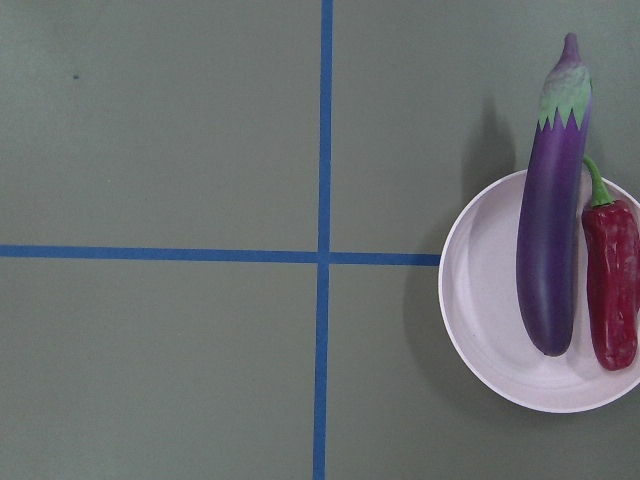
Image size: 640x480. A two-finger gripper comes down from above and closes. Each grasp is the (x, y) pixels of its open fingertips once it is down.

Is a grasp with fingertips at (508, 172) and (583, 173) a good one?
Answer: Yes

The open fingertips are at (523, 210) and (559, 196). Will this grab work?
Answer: No

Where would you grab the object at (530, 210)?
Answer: [[504, 199], [579, 199]]

